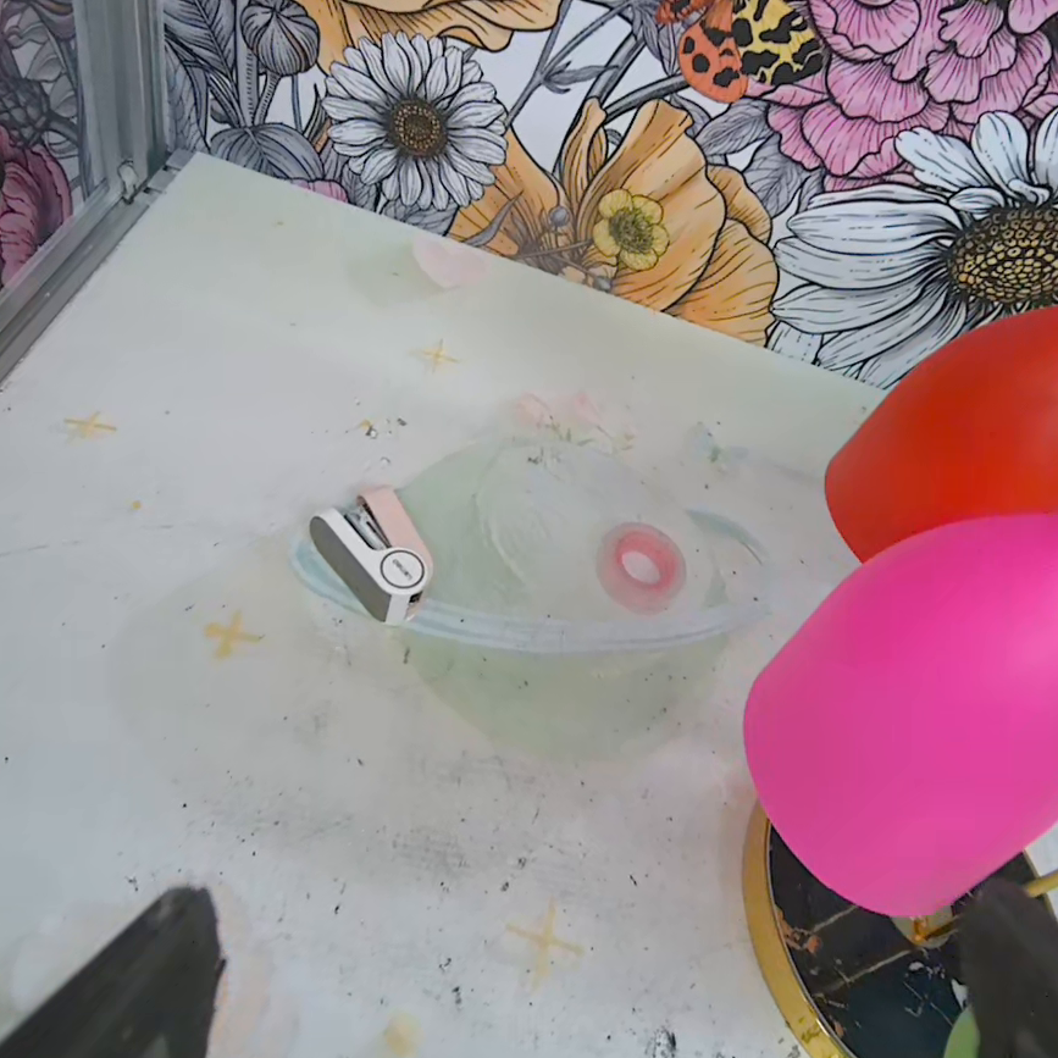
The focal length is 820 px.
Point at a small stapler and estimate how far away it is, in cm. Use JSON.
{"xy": [367, 538], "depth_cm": 40.0}
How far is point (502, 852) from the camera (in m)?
0.352
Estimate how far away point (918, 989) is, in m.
0.351
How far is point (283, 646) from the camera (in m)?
0.378
